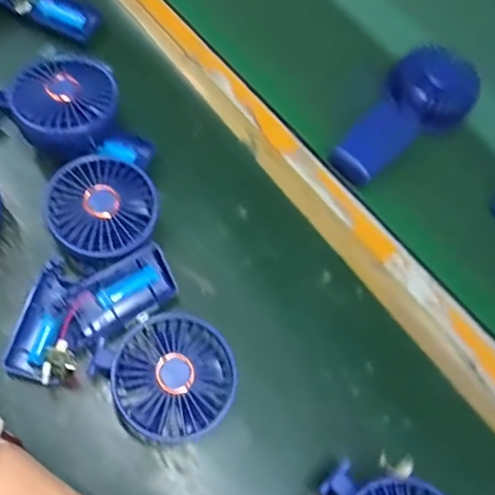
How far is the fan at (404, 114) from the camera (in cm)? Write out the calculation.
Edge pixels: (344, 178), (463, 59)
Actual size ~ 16.8 cm
Apparent size = sqrt((463 - 344)**2 + (178 - 59)**2) = 168 px
Focal length ~ 520 px
Depth = focal length * actual size / apparent size = 520 * 16.8 / 168 = 52.0 cm
